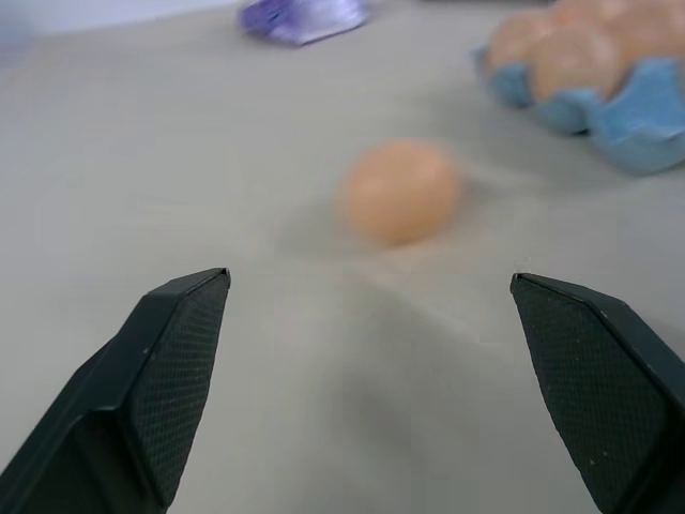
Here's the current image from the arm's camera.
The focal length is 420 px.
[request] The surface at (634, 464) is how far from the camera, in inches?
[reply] ~2.4 in
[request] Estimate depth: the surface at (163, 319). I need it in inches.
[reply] ~2.7 in
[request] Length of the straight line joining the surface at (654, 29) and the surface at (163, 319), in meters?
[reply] ~0.254 m
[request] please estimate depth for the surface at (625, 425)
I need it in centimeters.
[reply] ~6.3 cm
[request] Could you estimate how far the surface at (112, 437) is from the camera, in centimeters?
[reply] ~5.7 cm
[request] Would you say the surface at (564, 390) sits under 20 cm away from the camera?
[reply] Yes
